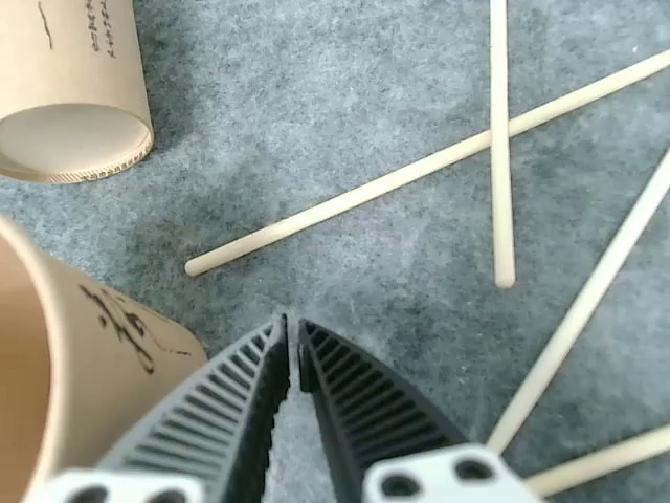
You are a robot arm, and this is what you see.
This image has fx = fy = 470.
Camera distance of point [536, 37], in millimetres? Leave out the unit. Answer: 157
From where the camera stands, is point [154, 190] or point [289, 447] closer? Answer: point [289, 447]
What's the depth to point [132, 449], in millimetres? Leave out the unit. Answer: 80
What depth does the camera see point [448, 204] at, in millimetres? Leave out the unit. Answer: 145
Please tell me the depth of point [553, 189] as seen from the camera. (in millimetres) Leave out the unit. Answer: 142
